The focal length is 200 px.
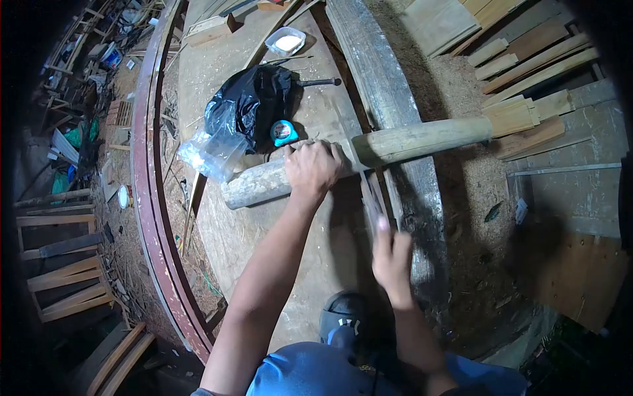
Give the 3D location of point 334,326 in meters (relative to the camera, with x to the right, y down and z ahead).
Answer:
(0.026, 0.307, 0.444)

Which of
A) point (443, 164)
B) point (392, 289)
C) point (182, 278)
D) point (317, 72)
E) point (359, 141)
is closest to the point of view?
point (392, 289)

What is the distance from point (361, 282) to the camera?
0.489 metres

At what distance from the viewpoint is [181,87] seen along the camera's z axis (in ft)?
1.490

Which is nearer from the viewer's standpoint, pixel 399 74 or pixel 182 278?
pixel 399 74

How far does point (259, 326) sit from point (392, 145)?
0.407 meters

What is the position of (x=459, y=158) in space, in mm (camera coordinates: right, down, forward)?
(779, -258, 959)

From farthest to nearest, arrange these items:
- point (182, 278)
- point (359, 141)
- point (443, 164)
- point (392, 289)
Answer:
point (443, 164) > point (182, 278) > point (359, 141) > point (392, 289)

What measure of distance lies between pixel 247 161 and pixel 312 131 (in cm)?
17.6

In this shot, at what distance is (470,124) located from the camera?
1.296 ft

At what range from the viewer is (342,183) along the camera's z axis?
470 mm

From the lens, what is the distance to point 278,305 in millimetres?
280

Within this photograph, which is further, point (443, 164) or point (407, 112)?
point (443, 164)

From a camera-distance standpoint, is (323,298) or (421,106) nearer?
(323,298)

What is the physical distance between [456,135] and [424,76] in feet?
2.892

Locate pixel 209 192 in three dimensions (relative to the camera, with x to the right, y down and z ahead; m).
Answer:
(-0.299, -0.030, 0.472)

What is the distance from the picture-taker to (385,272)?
28.2 cm

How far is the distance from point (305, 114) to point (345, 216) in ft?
0.886

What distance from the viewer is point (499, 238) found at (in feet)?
3.383

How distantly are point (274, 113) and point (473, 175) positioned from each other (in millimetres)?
1176

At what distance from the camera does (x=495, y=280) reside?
1.115 metres

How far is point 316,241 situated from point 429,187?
0.320 m

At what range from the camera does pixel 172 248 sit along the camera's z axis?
1.749 ft
